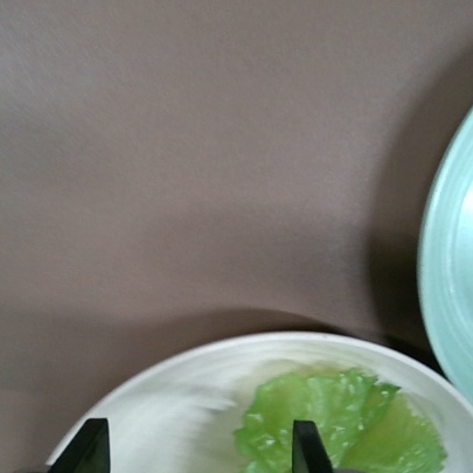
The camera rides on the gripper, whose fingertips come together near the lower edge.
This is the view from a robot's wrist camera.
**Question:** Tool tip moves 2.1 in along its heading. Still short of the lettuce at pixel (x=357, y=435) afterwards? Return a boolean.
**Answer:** false

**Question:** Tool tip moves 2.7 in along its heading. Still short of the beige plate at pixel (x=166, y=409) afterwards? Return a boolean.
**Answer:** false

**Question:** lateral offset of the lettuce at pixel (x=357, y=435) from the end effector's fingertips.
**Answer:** Approximately 67 mm to the right.

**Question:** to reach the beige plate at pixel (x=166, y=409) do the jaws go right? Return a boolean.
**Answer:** false

